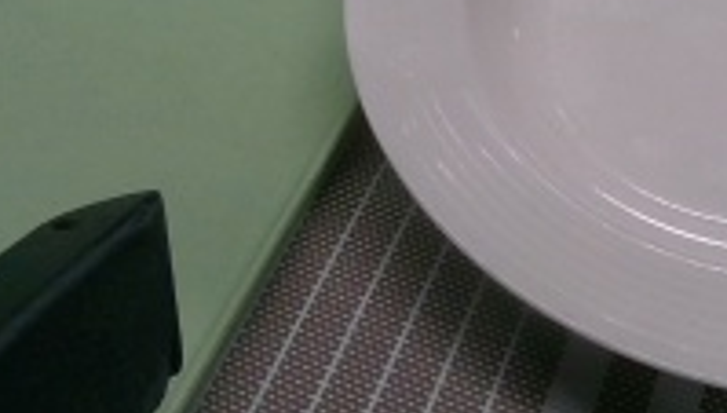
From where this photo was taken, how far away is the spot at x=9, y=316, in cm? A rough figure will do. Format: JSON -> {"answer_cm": 7}
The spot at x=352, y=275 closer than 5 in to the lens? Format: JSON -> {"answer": false}
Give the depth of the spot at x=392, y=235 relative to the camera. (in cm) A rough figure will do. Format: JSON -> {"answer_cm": 21}
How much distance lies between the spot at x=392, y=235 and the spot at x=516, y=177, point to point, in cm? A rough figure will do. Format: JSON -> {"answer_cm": 4}
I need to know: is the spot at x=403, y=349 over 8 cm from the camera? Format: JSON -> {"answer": true}
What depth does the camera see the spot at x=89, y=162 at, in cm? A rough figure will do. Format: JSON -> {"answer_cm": 23}
